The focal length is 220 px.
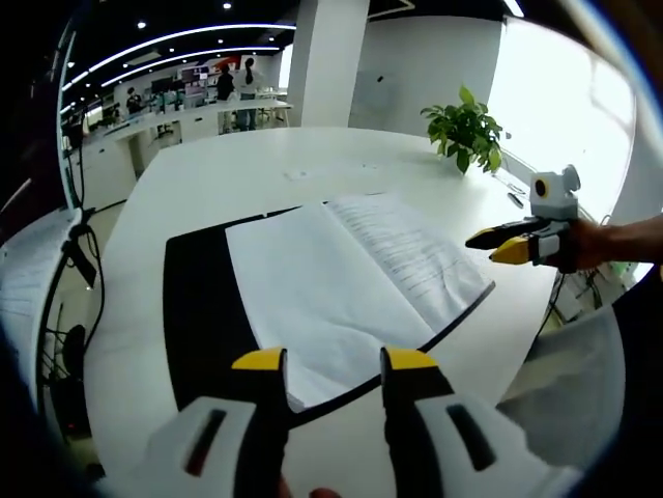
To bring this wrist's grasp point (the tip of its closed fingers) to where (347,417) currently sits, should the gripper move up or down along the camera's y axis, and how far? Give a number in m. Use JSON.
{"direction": "down", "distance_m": 0.100}

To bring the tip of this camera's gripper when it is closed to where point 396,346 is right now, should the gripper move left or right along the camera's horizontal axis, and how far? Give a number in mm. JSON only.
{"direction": "right", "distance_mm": 65}

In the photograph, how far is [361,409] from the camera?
0.554 feet

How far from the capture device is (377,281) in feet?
0.93

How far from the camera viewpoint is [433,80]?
75.20 inches

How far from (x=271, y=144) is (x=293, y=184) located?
34.1cm

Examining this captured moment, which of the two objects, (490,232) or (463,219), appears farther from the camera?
(463,219)

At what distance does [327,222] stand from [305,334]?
0.658 feet

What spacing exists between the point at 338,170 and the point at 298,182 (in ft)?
0.44

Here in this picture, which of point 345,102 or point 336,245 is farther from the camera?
point 345,102

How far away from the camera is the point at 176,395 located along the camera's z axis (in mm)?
139

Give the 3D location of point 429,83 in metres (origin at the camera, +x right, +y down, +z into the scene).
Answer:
(1.210, -2.104, 1.978)

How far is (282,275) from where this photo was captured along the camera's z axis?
0.28 meters

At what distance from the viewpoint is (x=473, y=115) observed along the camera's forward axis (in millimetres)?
619

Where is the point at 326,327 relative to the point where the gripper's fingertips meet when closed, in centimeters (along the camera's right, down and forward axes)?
(-1.1, 2.7, 11.3)

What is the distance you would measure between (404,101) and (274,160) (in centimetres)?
278.0

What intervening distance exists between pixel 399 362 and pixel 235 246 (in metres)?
0.28

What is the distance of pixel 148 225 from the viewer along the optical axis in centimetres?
31.2

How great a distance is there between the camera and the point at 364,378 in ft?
0.62

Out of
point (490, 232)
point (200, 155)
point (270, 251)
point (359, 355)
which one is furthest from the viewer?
point (200, 155)

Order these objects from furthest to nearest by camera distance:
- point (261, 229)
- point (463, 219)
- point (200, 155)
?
point (200, 155), point (463, 219), point (261, 229)

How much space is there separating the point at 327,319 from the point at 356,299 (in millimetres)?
45

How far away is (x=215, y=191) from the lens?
1.376ft

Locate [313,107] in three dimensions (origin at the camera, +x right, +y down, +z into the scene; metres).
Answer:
(-0.266, -1.820, 2.368)

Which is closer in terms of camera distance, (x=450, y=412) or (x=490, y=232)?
(x=450, y=412)

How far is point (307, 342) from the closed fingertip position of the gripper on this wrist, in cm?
11.0

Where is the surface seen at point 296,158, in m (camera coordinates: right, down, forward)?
(-0.111, -0.271, 0.604)
